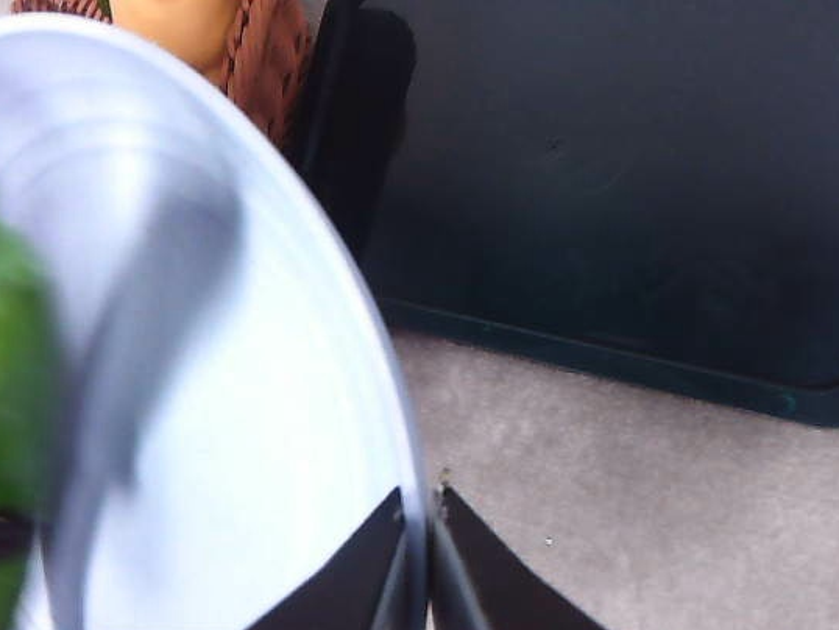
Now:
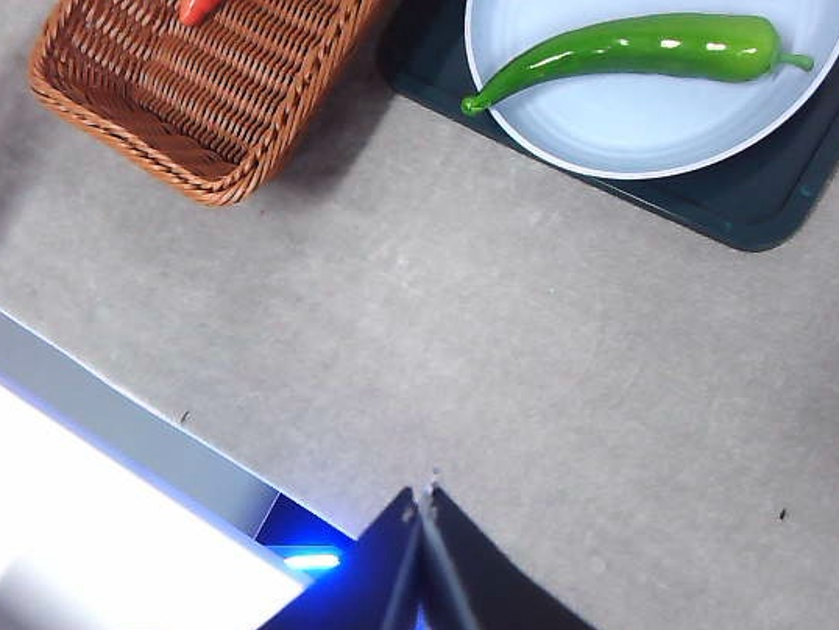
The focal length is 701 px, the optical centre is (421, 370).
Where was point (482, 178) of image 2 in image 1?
[426, 387]
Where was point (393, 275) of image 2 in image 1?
hidden
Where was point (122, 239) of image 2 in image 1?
hidden
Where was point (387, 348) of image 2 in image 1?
out of view
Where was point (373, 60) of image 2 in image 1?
hidden
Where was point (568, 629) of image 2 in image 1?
on the gripper
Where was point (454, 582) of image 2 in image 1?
on the gripper
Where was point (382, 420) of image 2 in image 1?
out of view
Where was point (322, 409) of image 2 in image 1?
out of view
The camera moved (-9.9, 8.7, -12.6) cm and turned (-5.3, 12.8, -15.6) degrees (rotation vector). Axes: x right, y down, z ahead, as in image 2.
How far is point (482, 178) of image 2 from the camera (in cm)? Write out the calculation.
Same point in image 1: (426, 387)
Lens distortion: small
Corrected for the turn = (426, 387) rotated by (5.3, -12.8, 15.6) degrees = (273, 301)
Parallax in x = 273 - 482 = -209 px
Pixels from centre = 273 - 421 = -148 px
Depth = (focal length * move right - pixels from centre * move ahead) / parallax = (701 * (-9.9) - (-148) * (-12.6)) / (-209) = (-6939.9 - 1864.8) / (-209) = -8804.7 / (-209) = 42.1 cm
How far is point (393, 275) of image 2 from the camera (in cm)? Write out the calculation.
Same point in image 1: hidden, so can't triangulate
Depth ≈ 42.8 cm
